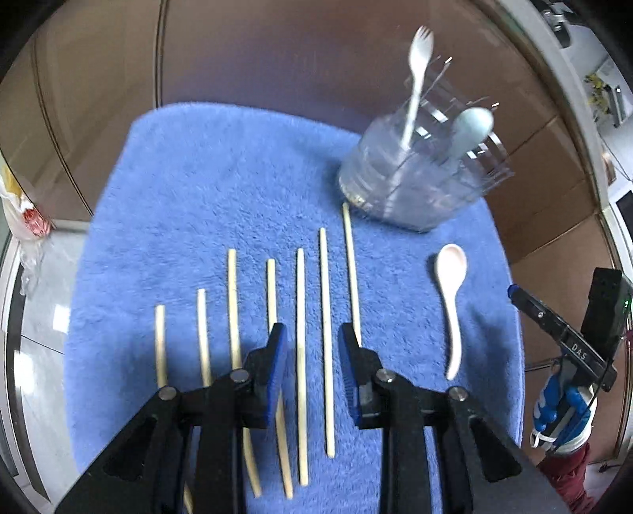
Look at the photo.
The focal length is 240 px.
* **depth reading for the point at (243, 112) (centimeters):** 24.7
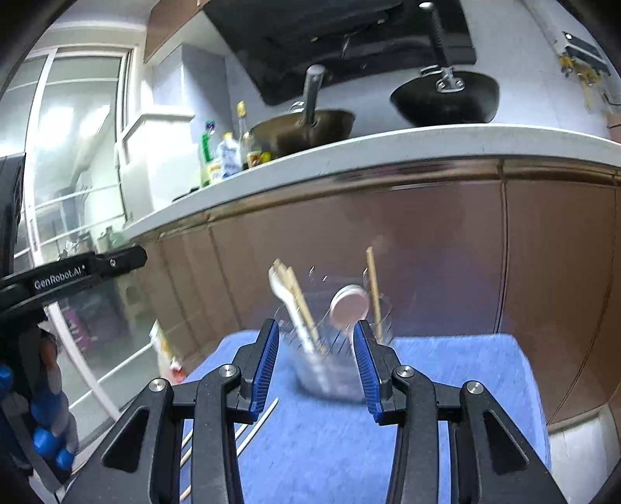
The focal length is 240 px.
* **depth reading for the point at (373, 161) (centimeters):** 31.0
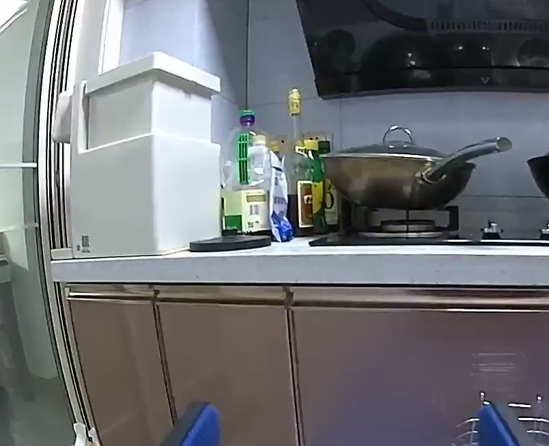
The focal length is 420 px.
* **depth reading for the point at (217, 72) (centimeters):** 107.4
